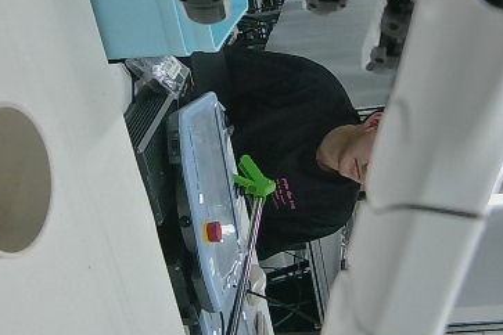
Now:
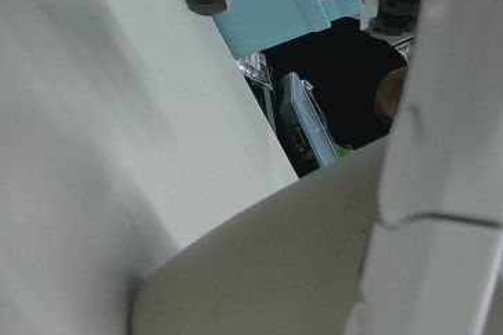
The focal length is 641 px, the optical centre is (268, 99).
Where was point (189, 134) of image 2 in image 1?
out of view
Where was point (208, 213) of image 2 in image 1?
out of view
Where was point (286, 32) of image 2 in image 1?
[151, 52]
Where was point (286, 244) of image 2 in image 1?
out of view
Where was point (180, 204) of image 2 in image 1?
out of view
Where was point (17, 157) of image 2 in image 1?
out of view
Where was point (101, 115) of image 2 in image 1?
out of view
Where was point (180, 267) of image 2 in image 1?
out of view
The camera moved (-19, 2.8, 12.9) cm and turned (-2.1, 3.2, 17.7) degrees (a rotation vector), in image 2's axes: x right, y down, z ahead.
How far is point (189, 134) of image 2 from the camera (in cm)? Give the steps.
In image 1: out of view, so can't triangulate
Depth by eye ≈ 33.6 cm
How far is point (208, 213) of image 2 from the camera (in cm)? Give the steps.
In image 1: out of view, so can't triangulate
Depth by eye ≈ 31.1 cm
